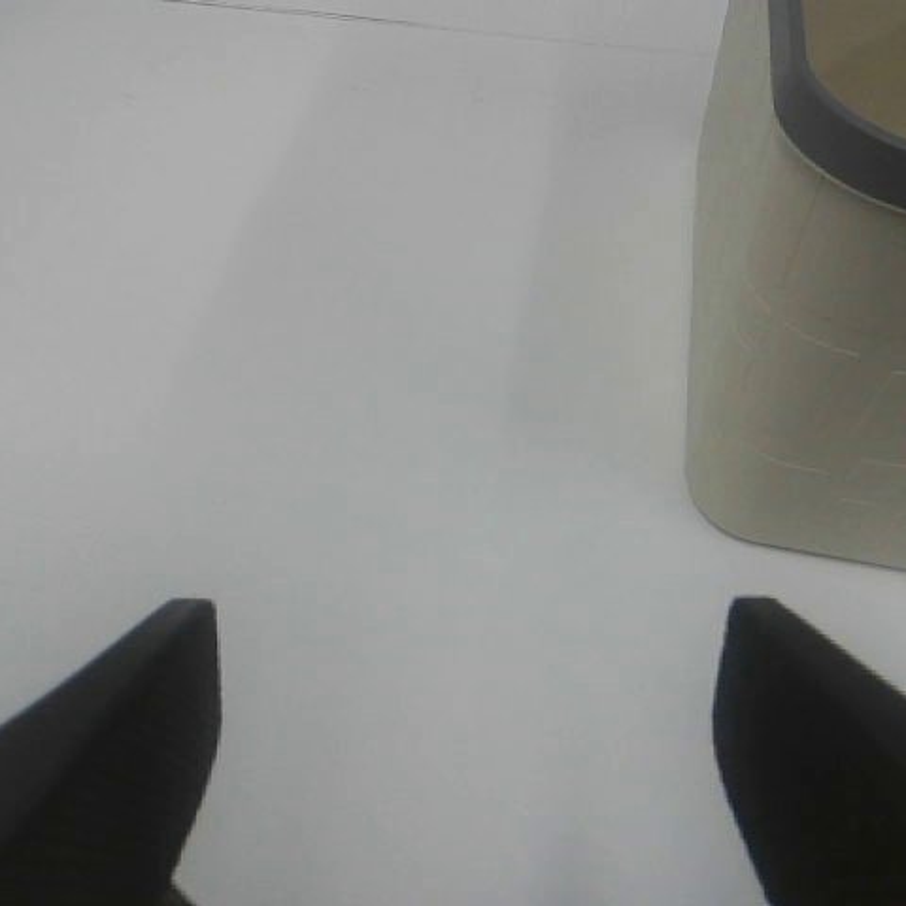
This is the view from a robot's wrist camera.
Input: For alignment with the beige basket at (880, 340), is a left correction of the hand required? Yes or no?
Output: no
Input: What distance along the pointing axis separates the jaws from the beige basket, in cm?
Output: 20.0 cm
